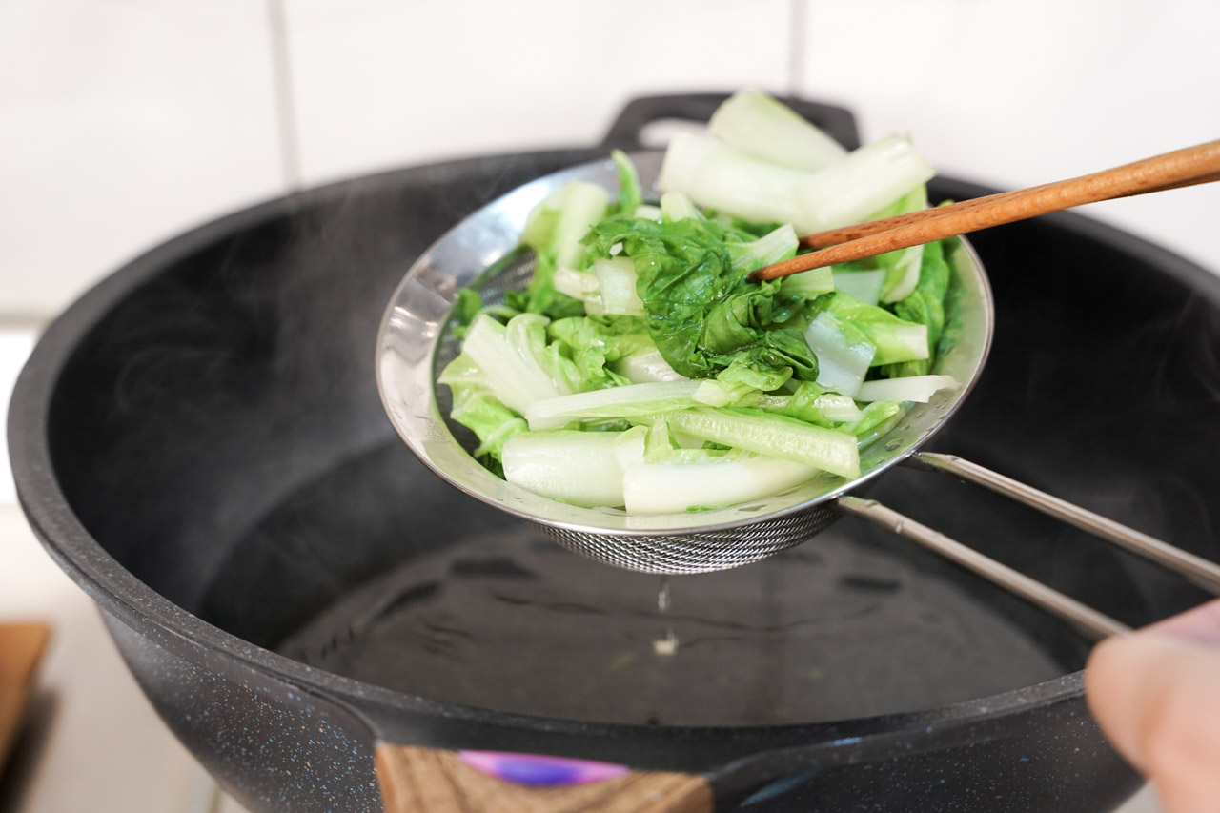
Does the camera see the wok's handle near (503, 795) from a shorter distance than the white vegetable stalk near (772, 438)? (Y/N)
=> Y
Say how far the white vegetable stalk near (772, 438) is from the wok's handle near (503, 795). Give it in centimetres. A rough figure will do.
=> Roughly 11cm in a straight line.
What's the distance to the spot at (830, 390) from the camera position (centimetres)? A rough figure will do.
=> 33cm, roughly.
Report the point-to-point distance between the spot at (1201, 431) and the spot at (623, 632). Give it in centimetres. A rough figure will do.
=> Looks like 18cm.
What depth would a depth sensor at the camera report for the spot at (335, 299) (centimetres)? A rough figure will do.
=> Somewhere near 46cm.
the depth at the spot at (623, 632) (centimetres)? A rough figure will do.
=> About 40cm from the camera.
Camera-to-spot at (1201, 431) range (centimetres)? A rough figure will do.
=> The camera is 38cm from the spot at (1201, 431).
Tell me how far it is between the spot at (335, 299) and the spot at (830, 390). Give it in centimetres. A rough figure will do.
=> Just about 20cm.
